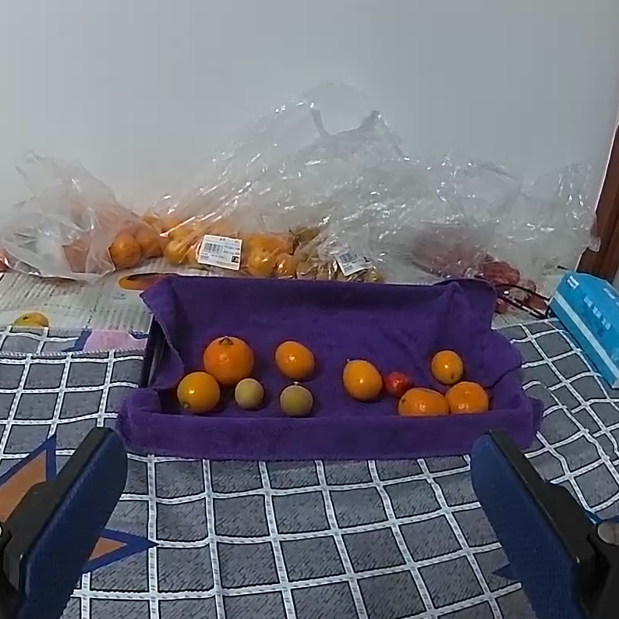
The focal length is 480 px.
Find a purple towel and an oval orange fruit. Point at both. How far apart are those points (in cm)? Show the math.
Purple towel: at (391, 327), depth ~ 51.2 cm
Oval orange fruit: at (417, 401), depth ~ 37.7 cm
Difference across the image ~ 5.5 cm
Depth difference = 51.2 - 37.7 = 13.5 cm
Distance = sqrt(difference across the image**2 + depth difference**2) = sqrt(5.5**2 + 13.5**2) = 14.6 cm
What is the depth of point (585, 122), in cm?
63.8
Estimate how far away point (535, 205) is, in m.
0.644
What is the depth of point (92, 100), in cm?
54.8
